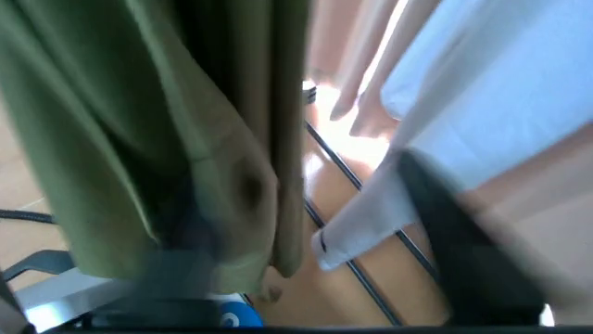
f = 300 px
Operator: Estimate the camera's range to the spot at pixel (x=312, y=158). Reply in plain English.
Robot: The camera is separated from the spot at pixel (x=312, y=158) by 32.8 inches.
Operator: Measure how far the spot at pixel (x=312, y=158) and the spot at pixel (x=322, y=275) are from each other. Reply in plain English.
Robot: As the crow flies, the spot at pixel (x=312, y=158) to the spot at pixel (x=322, y=275) is 12.0 inches.
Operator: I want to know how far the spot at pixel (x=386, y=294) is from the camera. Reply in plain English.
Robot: The camera is separated from the spot at pixel (x=386, y=294) by 28.0 inches.
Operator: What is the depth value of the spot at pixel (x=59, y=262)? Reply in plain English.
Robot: The spot at pixel (x=59, y=262) has a depth from the camera of 19.2 inches.
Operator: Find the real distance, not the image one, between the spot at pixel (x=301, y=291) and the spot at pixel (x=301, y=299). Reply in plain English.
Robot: The segment joining the spot at pixel (x=301, y=291) and the spot at pixel (x=301, y=299) has a length of 0.6 inches.
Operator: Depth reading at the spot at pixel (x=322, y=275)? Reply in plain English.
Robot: From the viewpoint of this photo, the spot at pixel (x=322, y=275) is 28.4 inches away.
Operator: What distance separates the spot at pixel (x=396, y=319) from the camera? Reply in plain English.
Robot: From where the picture was taken, the spot at pixel (x=396, y=319) is about 27.1 inches away.
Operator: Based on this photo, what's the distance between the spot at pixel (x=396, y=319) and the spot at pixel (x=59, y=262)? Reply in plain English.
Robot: The spot at pixel (x=396, y=319) and the spot at pixel (x=59, y=262) sit about 26.8 inches from each other.
